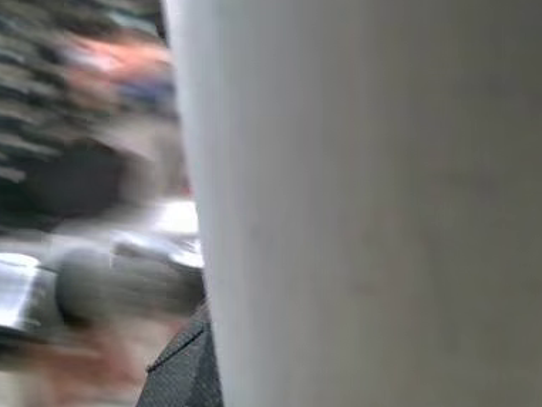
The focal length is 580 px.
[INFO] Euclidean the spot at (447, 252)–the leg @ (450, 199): 0.5 centimeters.
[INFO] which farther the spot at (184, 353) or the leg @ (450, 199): The spot at (184, 353).
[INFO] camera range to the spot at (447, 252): 4.7 centimeters.
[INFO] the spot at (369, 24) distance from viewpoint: 4.4 centimeters.
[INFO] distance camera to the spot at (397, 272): 4.9 centimeters.
